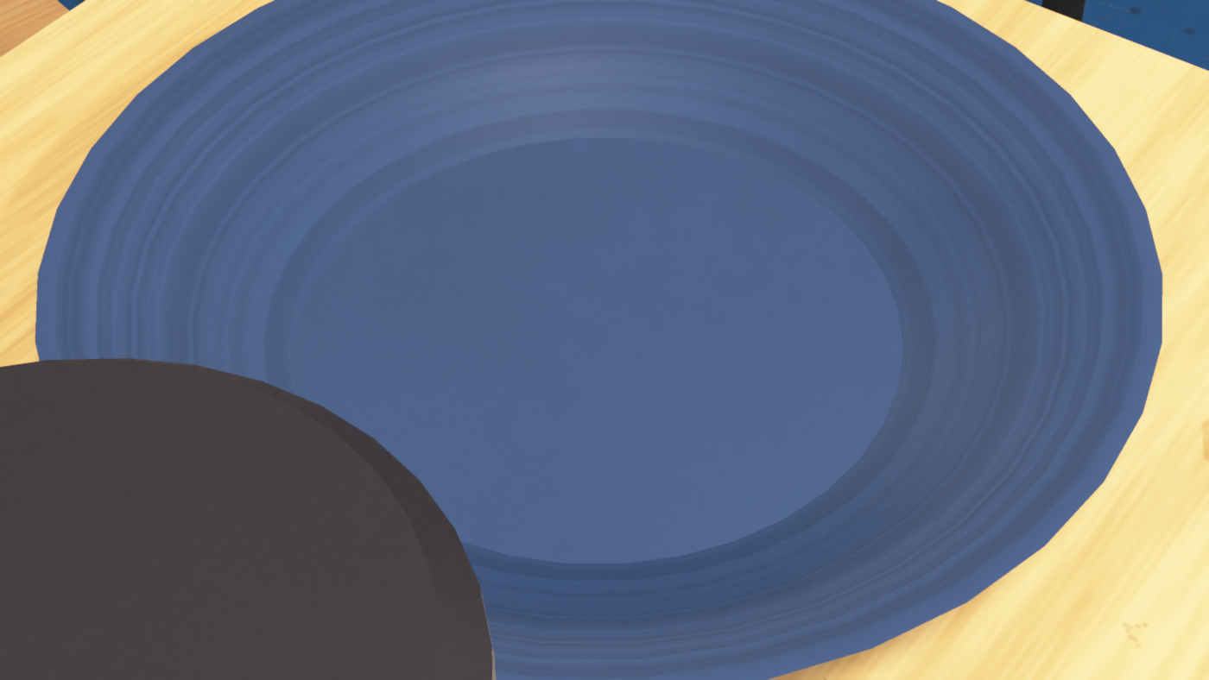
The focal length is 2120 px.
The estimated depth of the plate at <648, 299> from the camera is 35 cm.
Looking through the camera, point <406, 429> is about 33 cm away.
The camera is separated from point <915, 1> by 37 cm.
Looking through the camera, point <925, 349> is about 33 cm away.
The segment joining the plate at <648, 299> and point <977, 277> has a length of 5 cm.
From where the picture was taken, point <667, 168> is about 37 cm away.
